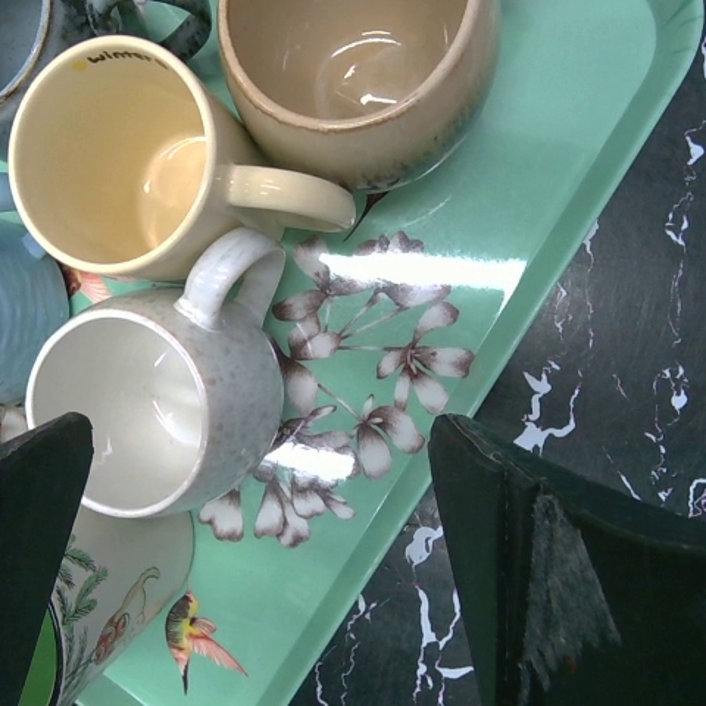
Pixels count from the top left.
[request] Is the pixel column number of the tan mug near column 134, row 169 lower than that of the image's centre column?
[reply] yes
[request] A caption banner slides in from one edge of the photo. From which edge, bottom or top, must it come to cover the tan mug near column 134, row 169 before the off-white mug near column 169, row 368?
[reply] top
